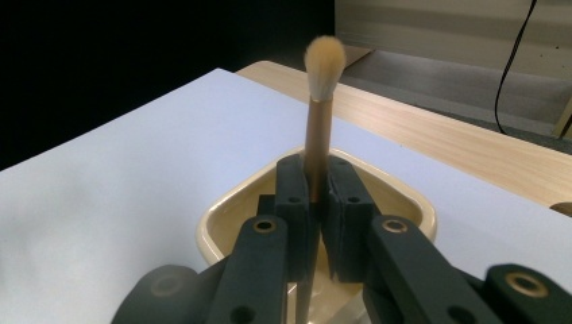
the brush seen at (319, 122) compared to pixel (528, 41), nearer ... the brush seen at (319, 122)
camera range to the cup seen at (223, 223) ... 140 mm
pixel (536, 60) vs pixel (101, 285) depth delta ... 797 mm
